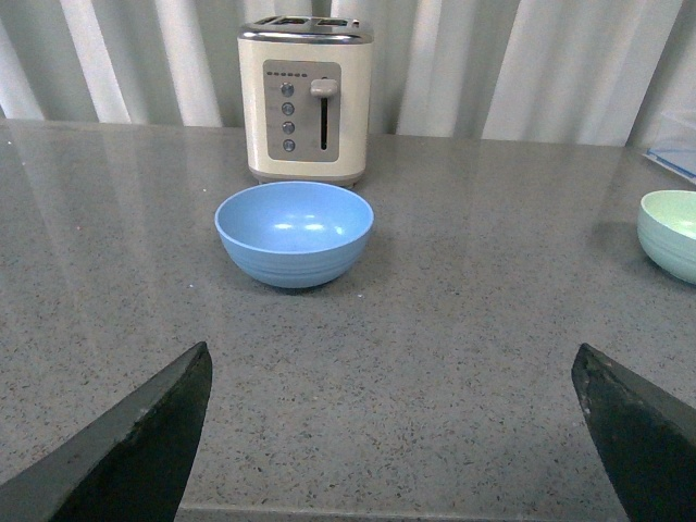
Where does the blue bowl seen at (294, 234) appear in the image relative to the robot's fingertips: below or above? above
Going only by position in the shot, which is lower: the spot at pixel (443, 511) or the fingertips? the spot at pixel (443, 511)
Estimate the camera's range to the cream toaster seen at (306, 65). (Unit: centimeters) 45.6
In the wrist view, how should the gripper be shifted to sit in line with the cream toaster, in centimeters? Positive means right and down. (-5.2, -2.6)
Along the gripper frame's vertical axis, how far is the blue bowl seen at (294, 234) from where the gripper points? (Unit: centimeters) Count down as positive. 11.7
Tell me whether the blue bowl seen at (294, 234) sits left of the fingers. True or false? true
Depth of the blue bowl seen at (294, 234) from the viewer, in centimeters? 43.0
